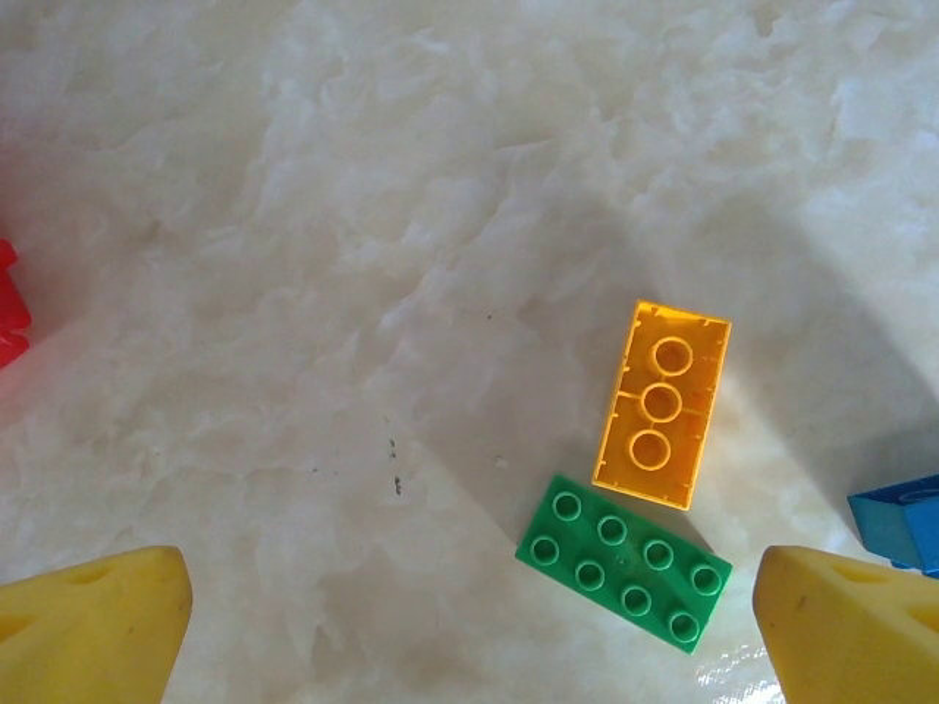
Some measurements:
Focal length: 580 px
<question>In the camera frame, which vertical direction should the end effector take to avoid the green brick at pixel <624, 583>: down or up?
(A) down
(B) up</question>
<answer>(B) up</answer>
<question>What lateral direction should the gripper take to retreat from the orange brick at pixel <660, 404>?
(A) right
(B) left</question>
<answer>(B) left</answer>
<question>Quick one: left or right to line the gripper up with the green brick at pixel <624, 583>?
(A) left
(B) right</question>
<answer>(B) right</answer>
<question>Picture-wise, does getting the green brick at pixel <624, 583> to the orange brick at pixel <660, 404> require moving it down or up?
(A) up
(B) down</question>
<answer>(A) up</answer>
